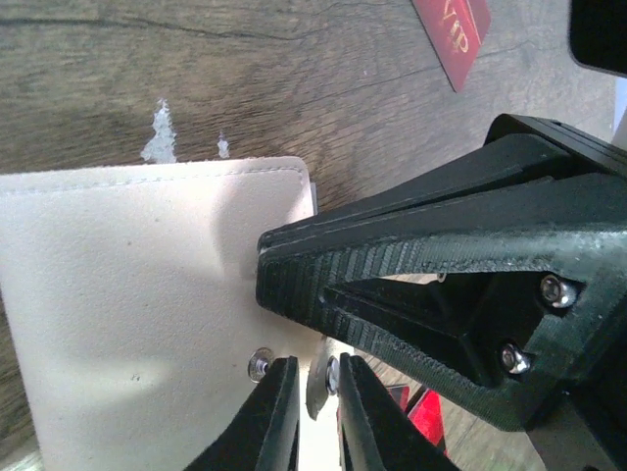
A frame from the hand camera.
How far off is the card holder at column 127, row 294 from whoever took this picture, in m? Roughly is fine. 0.08 m
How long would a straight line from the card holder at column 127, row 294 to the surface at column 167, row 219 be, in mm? 17 mm
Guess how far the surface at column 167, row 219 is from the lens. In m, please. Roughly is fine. 0.08 m
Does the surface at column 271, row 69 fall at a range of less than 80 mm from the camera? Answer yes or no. No
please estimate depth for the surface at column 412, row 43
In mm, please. 160 mm
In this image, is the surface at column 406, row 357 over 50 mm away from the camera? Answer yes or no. Yes
